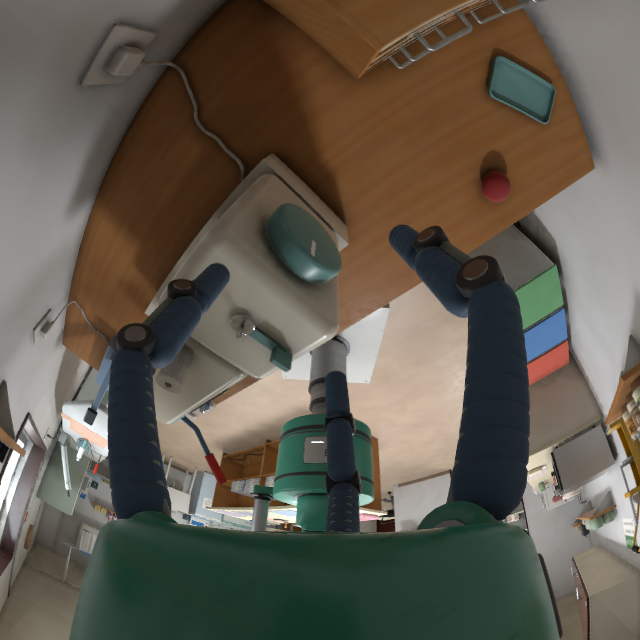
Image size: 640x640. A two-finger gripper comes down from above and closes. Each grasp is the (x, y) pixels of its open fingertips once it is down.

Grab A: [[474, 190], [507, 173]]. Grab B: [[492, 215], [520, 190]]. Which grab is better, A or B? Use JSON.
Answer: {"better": "A", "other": "misses"}

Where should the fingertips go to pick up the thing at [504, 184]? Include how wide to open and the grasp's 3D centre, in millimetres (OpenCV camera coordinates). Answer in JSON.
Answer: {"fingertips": [[483, 202], [502, 166]], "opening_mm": 76, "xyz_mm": [296, -232, 380]}

